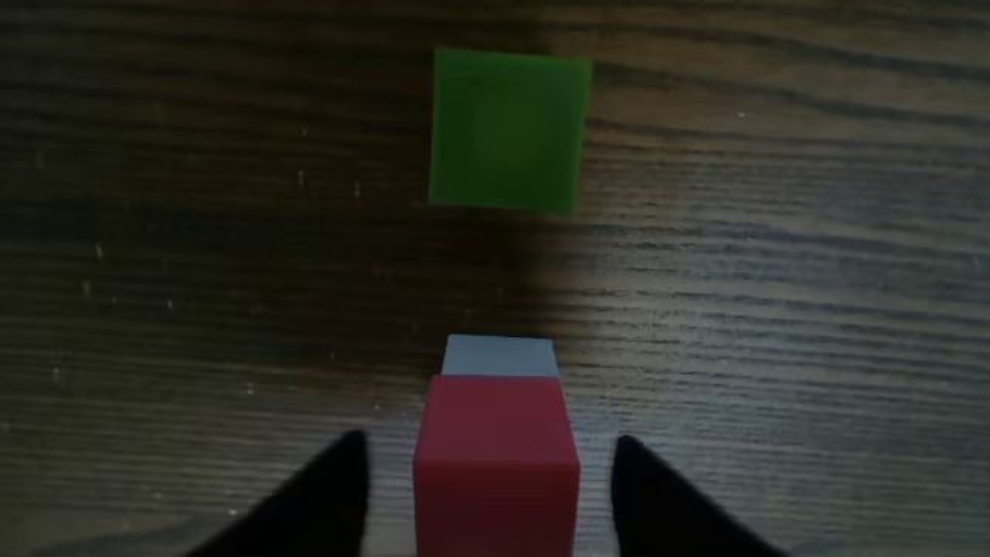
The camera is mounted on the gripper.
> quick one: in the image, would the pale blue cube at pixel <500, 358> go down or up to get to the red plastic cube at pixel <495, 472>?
down
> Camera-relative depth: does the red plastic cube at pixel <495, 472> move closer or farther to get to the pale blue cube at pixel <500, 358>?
farther
